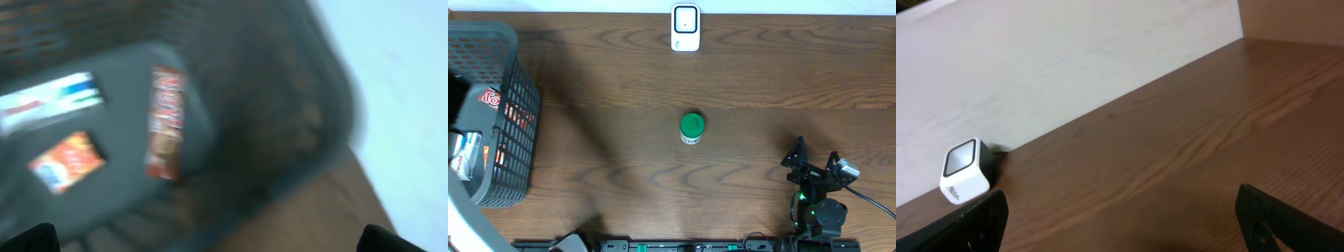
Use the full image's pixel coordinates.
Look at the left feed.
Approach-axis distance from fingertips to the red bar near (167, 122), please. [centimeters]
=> 36.4 centimeters
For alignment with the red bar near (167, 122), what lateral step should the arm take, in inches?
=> 2.3 inches to the left
